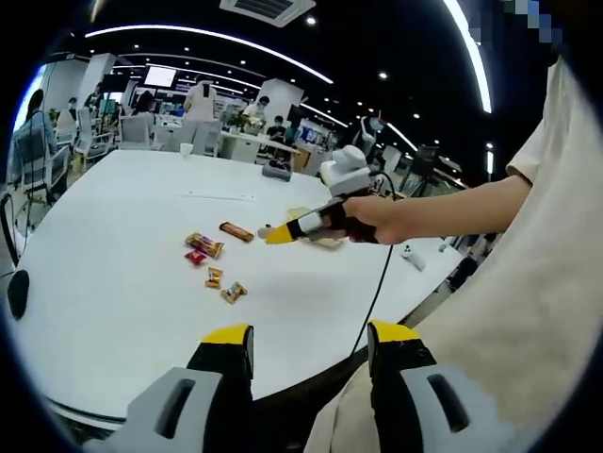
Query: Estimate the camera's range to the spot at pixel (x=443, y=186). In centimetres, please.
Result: About 501.7 cm from the camera.
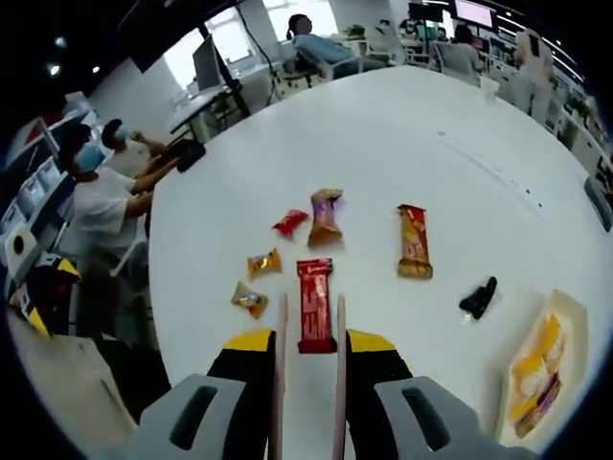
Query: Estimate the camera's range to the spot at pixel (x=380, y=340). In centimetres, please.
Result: About 9.0 cm from the camera.
